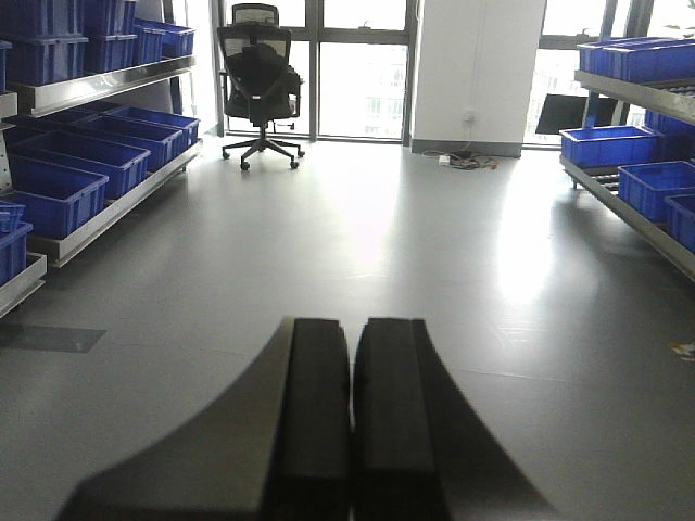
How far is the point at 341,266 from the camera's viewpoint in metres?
2.382

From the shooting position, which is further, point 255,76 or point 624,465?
point 255,76

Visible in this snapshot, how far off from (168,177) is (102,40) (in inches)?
39.54

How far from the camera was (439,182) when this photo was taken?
144.87 inches

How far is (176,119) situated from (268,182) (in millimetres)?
716

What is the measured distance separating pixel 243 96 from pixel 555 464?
3099mm

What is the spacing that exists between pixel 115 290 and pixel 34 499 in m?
1.010

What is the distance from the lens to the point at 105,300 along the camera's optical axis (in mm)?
2048

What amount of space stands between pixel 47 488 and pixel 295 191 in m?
2.365

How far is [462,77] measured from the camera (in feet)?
14.056

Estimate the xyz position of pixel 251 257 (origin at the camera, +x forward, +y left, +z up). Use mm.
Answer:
(2442, 387, -102)

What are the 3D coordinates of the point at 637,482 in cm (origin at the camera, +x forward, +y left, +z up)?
(129.6, -72.4, -59.5)

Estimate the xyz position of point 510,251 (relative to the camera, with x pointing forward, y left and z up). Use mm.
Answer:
(2601, -844, -77)

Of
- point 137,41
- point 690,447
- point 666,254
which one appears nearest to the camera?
point 690,447

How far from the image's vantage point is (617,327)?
197.1 cm

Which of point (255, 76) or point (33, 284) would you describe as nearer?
point (33, 284)

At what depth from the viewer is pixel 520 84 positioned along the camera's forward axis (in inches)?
168.50

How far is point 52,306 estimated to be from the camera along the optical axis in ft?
6.541

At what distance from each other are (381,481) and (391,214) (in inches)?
117.83

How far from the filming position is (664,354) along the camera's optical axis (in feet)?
5.955

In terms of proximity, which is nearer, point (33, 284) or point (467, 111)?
point (33, 284)

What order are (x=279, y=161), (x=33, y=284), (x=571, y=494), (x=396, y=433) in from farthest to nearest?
(x=279, y=161)
(x=33, y=284)
(x=571, y=494)
(x=396, y=433)

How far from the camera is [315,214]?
3.009 meters
